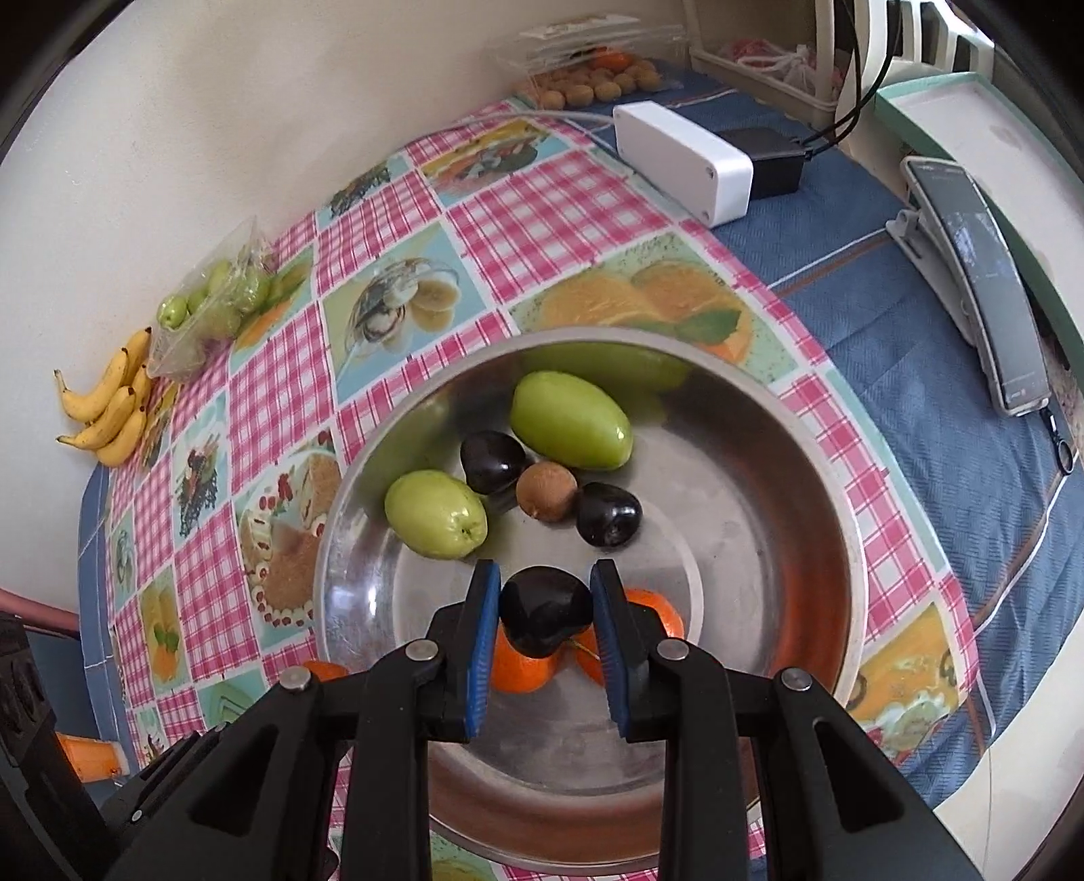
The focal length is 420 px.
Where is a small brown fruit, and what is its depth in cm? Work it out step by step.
Position in the image: (546, 490)
Edge pixels: (535, 519), (556, 462)
Span in pixels = √((556 − 535)² + (519 − 462)²) = 61 px
True span ≈ 2.4 cm
Distance from the camera = focal length × true span / span in pixels = 420 × 2.4 / 61 = 16.5 cm
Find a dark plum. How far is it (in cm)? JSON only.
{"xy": [546, 610], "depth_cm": 10.7}
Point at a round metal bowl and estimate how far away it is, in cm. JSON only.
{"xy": [780, 516], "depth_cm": 14.6}
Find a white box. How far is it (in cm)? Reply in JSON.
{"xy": [685, 160], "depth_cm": 18.2}
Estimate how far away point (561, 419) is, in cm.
16.1
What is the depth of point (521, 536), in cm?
18.4
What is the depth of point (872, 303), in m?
0.164
